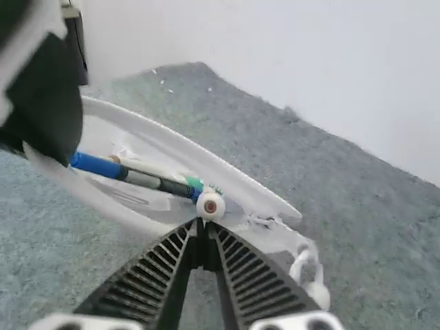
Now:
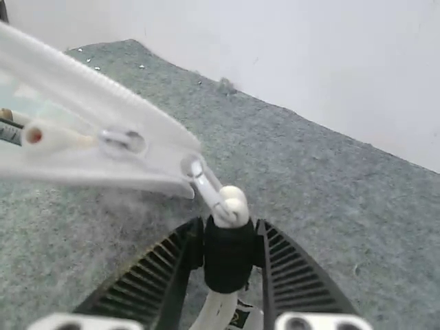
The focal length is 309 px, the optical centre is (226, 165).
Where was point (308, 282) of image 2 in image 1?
on the gripper
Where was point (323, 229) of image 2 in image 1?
[387, 271]
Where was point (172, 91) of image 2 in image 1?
[239, 118]
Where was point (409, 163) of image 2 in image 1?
out of view
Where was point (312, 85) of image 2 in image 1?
[377, 123]
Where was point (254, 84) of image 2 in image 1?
[318, 115]
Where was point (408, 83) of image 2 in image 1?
out of view
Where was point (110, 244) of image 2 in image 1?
hidden
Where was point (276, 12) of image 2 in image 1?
[347, 53]
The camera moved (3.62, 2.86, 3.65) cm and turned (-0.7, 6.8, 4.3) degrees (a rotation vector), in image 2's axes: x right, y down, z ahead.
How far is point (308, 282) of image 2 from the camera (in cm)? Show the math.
Match in image 1: it moves with the camera, so can't triangulate
Depth ≈ 9.2 cm
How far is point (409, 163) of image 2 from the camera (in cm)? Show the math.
Match in image 1: out of view, so can't triangulate
Depth ≈ 36.9 cm
